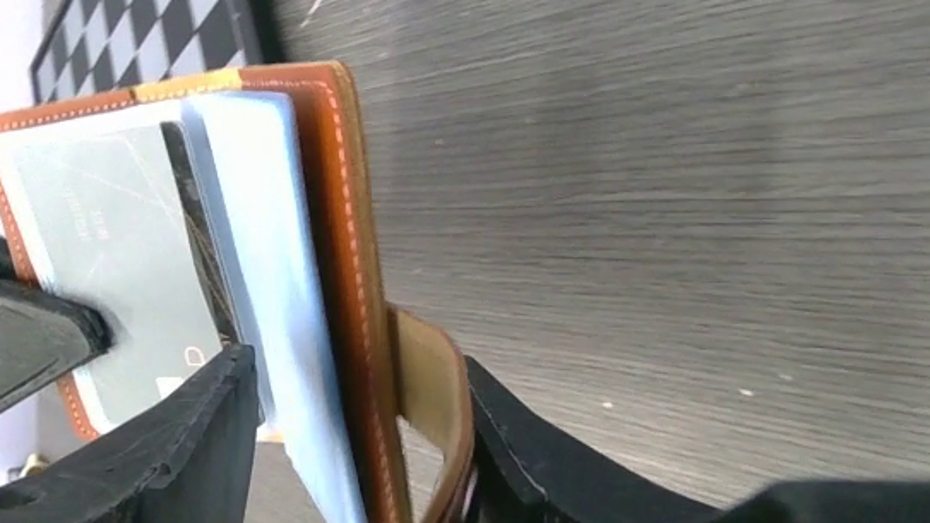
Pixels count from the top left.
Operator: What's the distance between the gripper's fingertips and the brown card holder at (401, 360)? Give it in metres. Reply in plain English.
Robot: It's 0.019 meters.
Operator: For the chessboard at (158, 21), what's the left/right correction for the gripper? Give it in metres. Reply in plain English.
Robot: Maybe 0.120 meters to the left.
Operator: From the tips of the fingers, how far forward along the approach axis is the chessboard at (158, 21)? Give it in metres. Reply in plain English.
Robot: About 0.321 meters, forward only.
